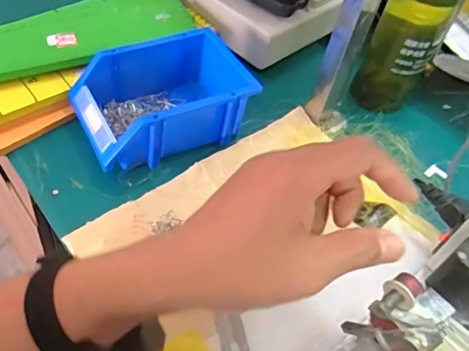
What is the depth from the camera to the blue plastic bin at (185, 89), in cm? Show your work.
Opposite edges: (81, 127), (250, 72)
Real size across the view ≈ 19.7 cm
Size in pixels = √((250 − 81)² + (127 − 72)²) = 178 px
Focal length ≈ 480 px
Depth = focal length × real size / size in pixels = 480 × 19.7 / 178 = 53.1 cm
